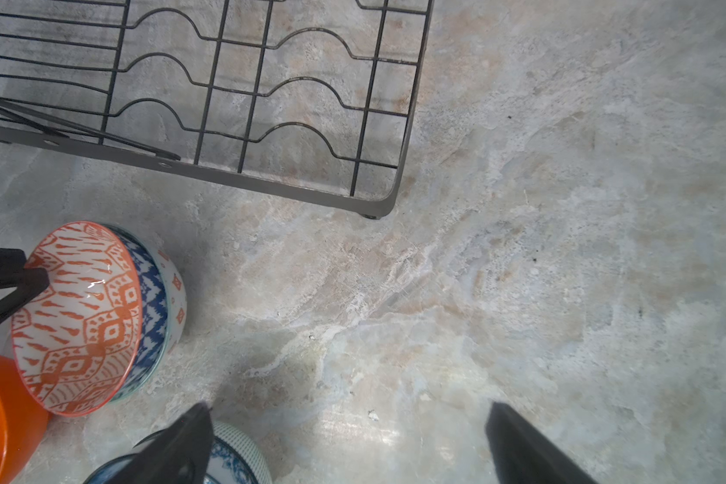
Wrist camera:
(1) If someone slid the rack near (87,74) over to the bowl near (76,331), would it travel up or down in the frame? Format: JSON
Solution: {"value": "down"}
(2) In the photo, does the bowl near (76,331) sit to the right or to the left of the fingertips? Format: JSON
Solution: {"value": "left"}
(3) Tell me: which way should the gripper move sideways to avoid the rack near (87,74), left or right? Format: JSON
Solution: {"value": "right"}
